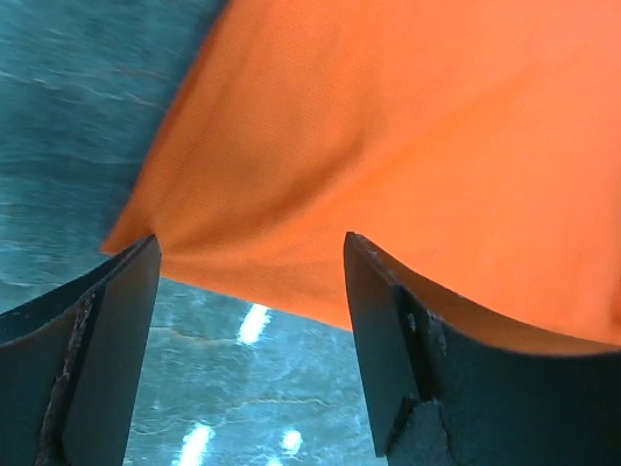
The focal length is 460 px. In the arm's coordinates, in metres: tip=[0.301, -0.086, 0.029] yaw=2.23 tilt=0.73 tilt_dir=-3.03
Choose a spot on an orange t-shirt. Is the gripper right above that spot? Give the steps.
Orange t-shirt: pixel (402, 83)
Spot straight below the gripper: (227, 229)
Error right in the image ≈ 0.073 m
Error up in the image ≈ 0.051 m
Image right, in the arm's axes = (cos(yaw), sin(yaw)) = (cos(2.23), sin(2.23)) = (-0.612, 0.790)
Image up, in the arm's axes = (-sin(yaw), cos(yaw)) = (-0.790, -0.612)
Move = error right × image right + error up × image up = 0.073 × (-0.612, 0.790) + 0.051 × (-0.790, -0.612) = (-0.085, 0.026) m
Goal = tip + move = (0.301, -0.086) + (-0.085, 0.026) = (0.216, -0.060) m
Length of the move = √((-0.085)² + 0.026²) = 0.089 m
Lined up (within 0.02 m)? 0.089 ≥ 0.02, so no
